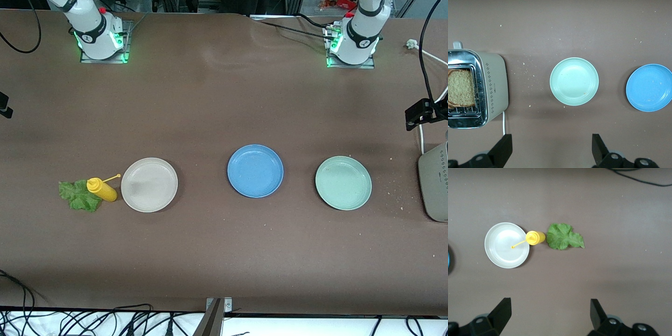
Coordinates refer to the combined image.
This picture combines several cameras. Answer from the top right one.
In the gripper's frame, the pale green plate at <574, 81>'s up/down displacement from the approach line is 0.04 m up.
The remaining forward travel before the fingers are even with the pale green plate at <574, 81> is 0.41 m.
The lateral offset of the pale green plate at <574, 81> from the gripper fingertips is 0.06 m right.
